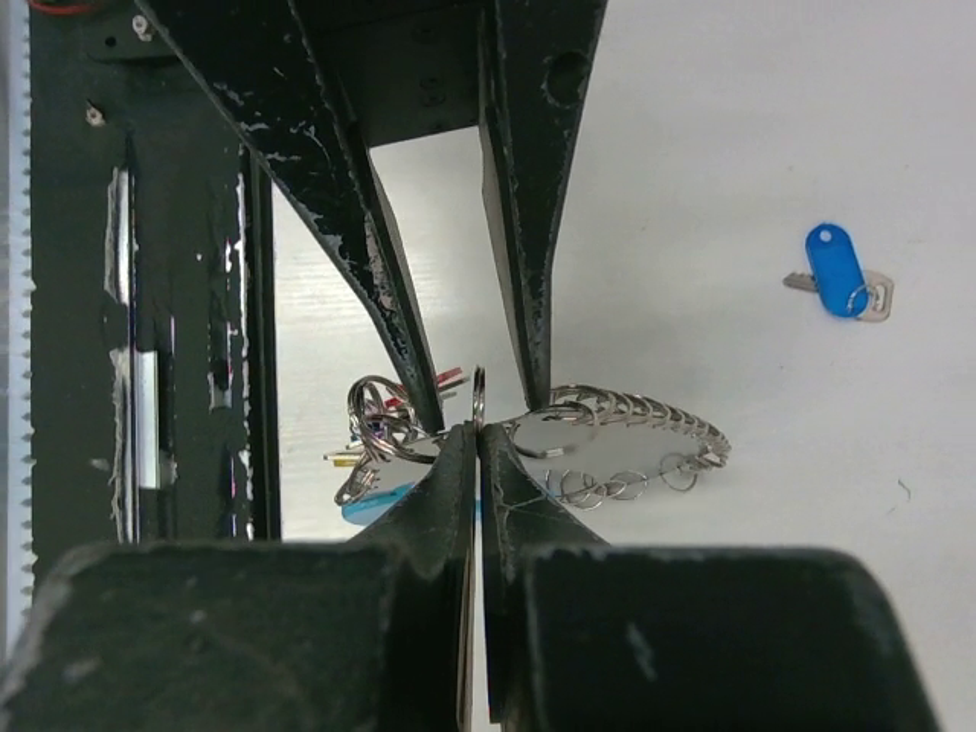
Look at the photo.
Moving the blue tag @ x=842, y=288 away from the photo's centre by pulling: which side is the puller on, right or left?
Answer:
right
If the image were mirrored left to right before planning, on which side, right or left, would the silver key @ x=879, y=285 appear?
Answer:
left
